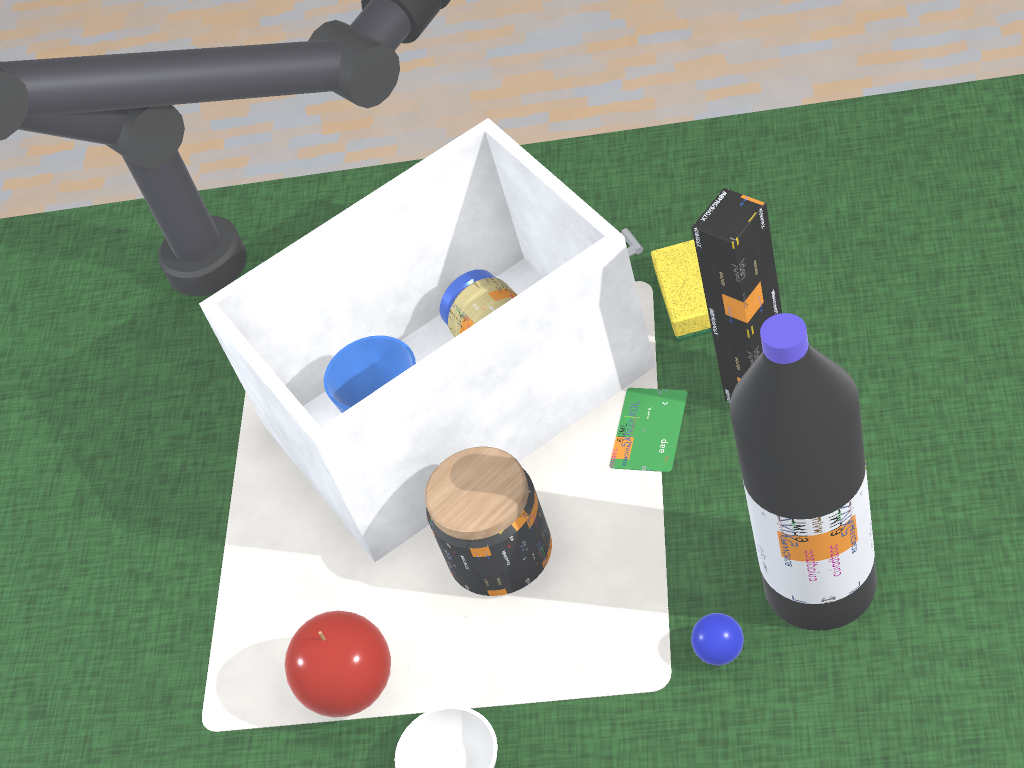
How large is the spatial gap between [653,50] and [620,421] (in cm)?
181.2

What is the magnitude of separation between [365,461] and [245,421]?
0.816 feet

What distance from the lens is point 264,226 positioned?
70.21 inches

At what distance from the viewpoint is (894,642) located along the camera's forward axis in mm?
1353

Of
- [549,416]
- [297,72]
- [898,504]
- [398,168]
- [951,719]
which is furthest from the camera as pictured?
[398,168]

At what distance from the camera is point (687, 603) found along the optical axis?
1.412 meters

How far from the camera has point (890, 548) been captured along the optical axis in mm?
1404

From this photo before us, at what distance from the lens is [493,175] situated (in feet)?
5.208

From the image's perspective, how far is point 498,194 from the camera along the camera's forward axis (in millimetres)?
1605

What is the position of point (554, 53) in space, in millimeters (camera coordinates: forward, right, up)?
(3277, 78, 608)

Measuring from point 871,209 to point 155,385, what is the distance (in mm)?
686

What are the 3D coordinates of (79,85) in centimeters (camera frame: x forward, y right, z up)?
(150.4, -36.5, 25.2)

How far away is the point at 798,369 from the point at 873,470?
1.025 ft

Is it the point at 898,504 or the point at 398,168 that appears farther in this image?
the point at 398,168

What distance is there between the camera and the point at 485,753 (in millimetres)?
1358

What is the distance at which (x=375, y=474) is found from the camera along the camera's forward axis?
1.432 m

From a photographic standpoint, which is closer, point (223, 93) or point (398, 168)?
point (223, 93)
